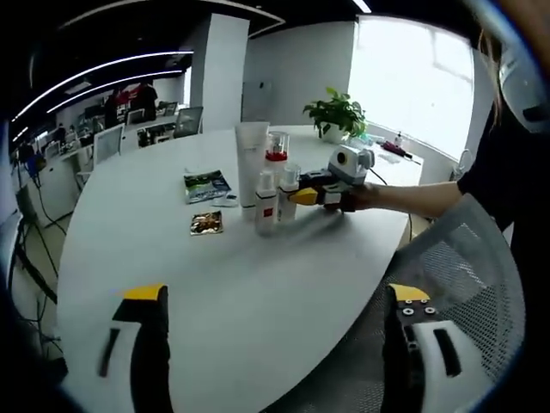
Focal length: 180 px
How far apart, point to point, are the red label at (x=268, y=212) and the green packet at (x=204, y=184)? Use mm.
My estimate is 251 millimetres.
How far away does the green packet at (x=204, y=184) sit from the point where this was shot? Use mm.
It's 454 millimetres away.
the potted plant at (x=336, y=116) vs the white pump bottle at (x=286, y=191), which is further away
It would be the potted plant.
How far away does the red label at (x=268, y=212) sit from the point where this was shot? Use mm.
Estimated at 292 millimetres.
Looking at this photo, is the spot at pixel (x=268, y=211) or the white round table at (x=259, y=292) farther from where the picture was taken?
Probably the spot at pixel (x=268, y=211).
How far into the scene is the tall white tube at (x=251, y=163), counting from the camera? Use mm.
Roughly 293 millimetres from the viewpoint.
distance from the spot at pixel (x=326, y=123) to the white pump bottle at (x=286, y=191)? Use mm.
They're about 857 millimetres apart.
